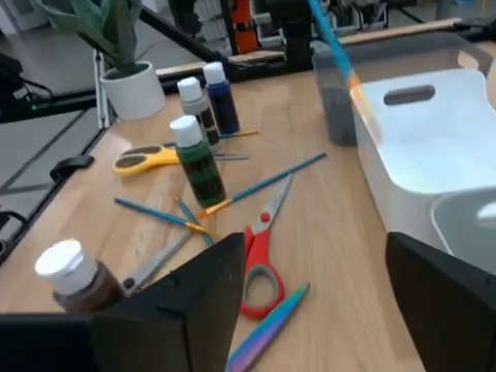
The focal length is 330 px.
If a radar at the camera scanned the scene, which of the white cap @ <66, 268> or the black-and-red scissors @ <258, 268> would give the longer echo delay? the black-and-red scissors
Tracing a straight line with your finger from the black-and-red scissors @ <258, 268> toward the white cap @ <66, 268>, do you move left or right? left
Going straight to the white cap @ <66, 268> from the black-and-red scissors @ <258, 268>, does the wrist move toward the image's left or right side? left
